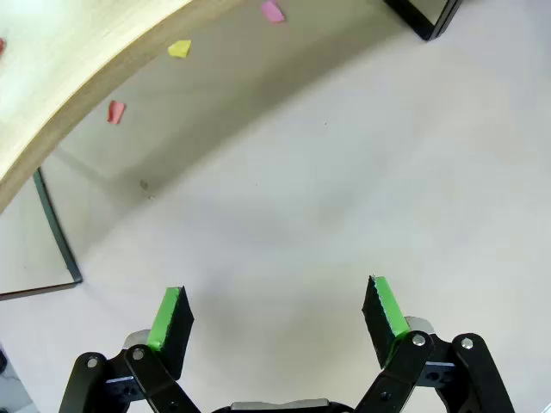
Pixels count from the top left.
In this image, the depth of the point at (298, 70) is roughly 24.3 centimeters.
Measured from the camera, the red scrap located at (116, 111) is 25.9 centimeters away.
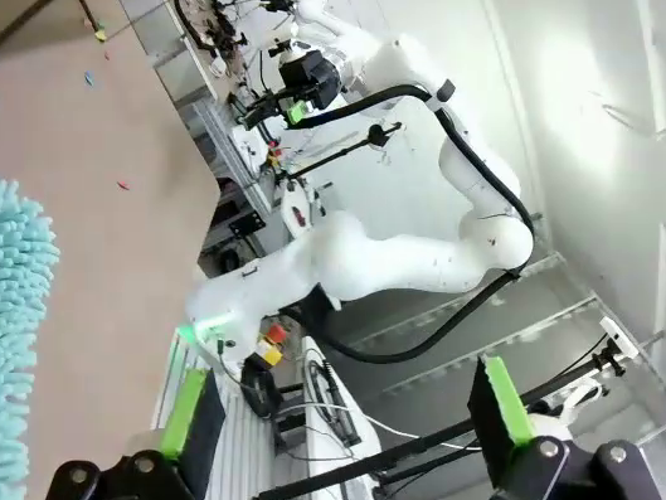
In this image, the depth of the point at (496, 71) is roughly 332.4 centimeters.
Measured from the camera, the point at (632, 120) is 205.6 centimeters away.
